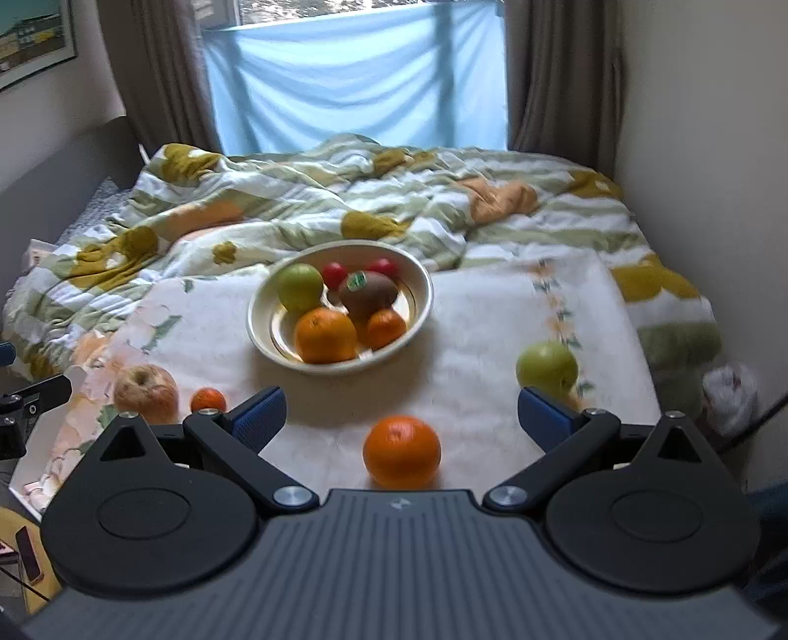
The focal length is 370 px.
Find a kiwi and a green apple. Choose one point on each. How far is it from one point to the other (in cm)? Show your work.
Kiwi: at (365, 292), depth ≈ 36.0 cm
Green apple: at (299, 283), depth ≈ 37.5 cm
Offset across the image ≈ 7.1 cm
Depth offset = 37.5 - 36.0 = 1.5 cm
Total distance = √(offset across the image² + depth offset²) = √(7.1² + 1.5²) = 7.3 cm
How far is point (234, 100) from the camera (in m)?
1.387
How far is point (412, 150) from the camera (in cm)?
129.8
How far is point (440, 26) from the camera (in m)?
1.146
